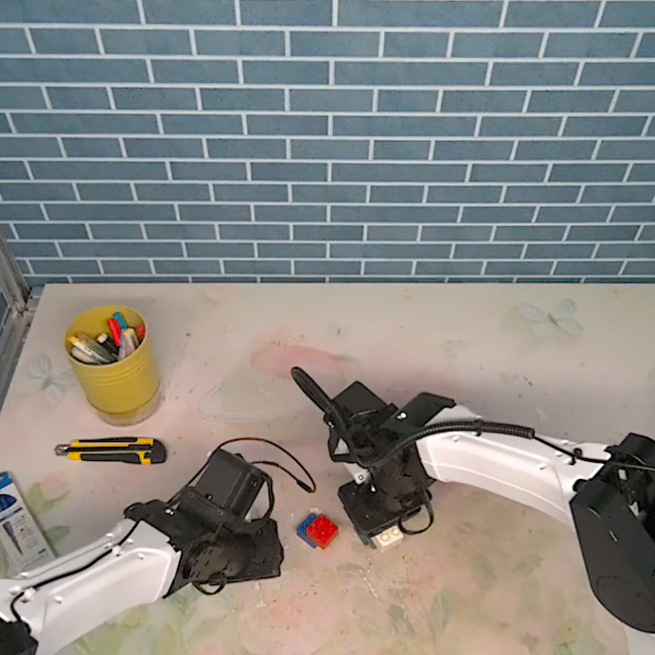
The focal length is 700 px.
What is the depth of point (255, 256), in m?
1.217
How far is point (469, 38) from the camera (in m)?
0.918
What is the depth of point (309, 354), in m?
1.144
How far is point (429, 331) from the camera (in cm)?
119.0
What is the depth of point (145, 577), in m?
0.584
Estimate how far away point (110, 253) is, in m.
1.210
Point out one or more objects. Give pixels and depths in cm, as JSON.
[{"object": "yellow pen cup", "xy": [110, 347], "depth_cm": 101.0}, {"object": "yellow black utility knife", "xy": [144, 451], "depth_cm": 100.9}]
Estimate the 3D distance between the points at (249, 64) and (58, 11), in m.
0.250
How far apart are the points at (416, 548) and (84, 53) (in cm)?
79.9
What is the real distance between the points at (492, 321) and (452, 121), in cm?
35.5
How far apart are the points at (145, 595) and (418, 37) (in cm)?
75.5
